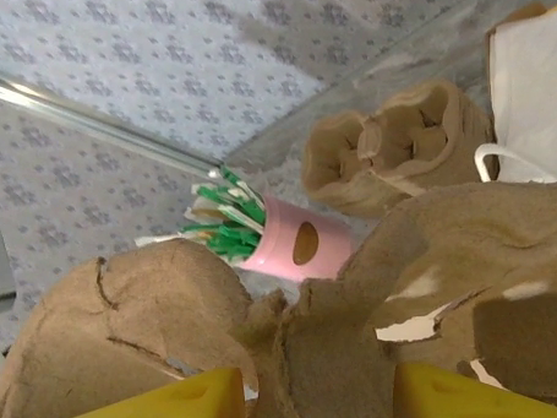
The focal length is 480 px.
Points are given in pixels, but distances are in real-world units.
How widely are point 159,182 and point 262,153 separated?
234 mm

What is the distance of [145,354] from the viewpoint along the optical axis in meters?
0.11

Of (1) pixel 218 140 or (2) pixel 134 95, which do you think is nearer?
(2) pixel 134 95

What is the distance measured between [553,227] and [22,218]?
2.893 ft

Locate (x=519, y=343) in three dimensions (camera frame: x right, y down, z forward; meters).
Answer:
(0.057, 0.032, 0.108)

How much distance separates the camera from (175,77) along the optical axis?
857mm

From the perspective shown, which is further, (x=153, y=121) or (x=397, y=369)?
(x=153, y=121)

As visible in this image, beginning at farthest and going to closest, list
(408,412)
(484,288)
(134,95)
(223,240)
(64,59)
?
(134,95) → (64,59) → (223,240) → (484,288) → (408,412)

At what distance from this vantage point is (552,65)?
0.47 meters

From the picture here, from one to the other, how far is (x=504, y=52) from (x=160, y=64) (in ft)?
1.81

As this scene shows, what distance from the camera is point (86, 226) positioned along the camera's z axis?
89.3 cm

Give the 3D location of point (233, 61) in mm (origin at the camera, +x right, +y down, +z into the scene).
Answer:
(-75, -249, 815)

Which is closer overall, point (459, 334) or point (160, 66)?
point (459, 334)

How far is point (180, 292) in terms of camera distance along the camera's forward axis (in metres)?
0.10

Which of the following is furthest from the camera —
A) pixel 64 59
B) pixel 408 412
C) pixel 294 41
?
pixel 64 59

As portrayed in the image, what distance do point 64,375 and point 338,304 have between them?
2.62 inches

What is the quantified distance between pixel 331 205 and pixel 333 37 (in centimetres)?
31.9

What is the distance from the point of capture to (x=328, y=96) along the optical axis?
0.84m

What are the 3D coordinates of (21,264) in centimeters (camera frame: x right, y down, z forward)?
(-41.6, 9.0, 80.6)

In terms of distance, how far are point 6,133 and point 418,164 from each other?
729 millimetres

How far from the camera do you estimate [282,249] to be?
61.4 cm

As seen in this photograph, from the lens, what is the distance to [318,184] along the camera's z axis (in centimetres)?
59.0

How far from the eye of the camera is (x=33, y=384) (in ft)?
0.36
